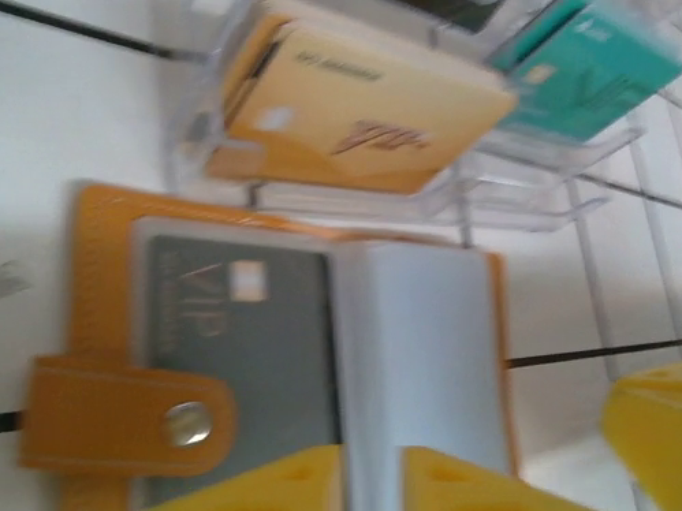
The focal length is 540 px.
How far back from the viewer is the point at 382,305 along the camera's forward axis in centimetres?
17.0

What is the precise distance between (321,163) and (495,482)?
4.51 inches

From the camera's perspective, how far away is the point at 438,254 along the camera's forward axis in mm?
189

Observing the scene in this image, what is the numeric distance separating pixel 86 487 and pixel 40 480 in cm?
1.0

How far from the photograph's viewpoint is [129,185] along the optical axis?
0.472 ft

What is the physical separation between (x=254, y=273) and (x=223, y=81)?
1.99 inches

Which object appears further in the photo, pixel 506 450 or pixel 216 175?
pixel 506 450

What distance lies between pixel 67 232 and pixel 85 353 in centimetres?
3.0

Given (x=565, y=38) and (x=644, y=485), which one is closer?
(x=644, y=485)

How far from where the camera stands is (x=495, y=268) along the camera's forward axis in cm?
21.4

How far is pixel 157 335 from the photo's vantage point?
0.130 meters

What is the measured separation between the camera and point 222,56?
127 millimetres

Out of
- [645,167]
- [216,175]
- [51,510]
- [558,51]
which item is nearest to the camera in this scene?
[51,510]

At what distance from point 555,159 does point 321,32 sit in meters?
0.174

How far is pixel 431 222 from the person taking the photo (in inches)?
8.35

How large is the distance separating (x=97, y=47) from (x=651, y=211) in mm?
345

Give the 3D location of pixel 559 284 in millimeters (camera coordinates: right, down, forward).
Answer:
(107, 14, 260)

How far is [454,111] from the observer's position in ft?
0.540

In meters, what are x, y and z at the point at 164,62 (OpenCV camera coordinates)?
(-0.051, -0.056, 0.160)

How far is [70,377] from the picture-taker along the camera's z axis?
0.364ft

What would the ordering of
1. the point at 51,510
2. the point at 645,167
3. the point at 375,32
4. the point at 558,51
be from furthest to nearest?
the point at 645,167 → the point at 558,51 → the point at 375,32 → the point at 51,510

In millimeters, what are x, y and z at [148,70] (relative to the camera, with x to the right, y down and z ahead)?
(-54, -52, 157)

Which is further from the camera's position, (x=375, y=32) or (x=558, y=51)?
(x=558, y=51)
